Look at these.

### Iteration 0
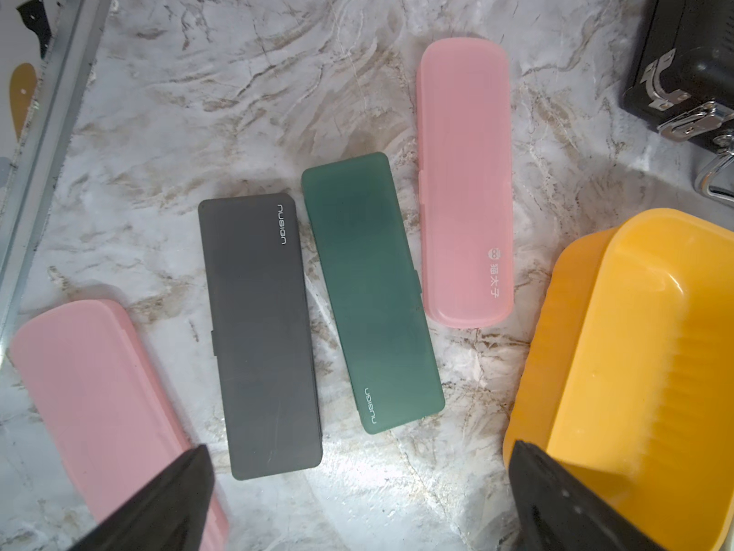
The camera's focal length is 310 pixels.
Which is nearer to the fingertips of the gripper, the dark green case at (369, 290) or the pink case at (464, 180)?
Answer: dark green case

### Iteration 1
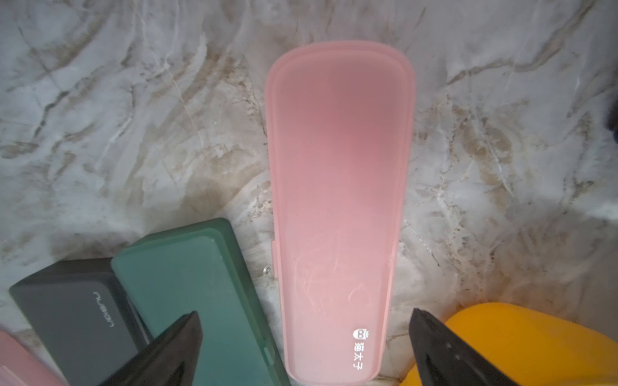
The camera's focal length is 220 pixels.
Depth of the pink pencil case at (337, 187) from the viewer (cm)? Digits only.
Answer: 12.3
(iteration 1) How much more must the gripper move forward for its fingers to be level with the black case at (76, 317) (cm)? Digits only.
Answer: 3.3
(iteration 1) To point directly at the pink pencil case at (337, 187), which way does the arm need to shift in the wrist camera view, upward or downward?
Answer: up
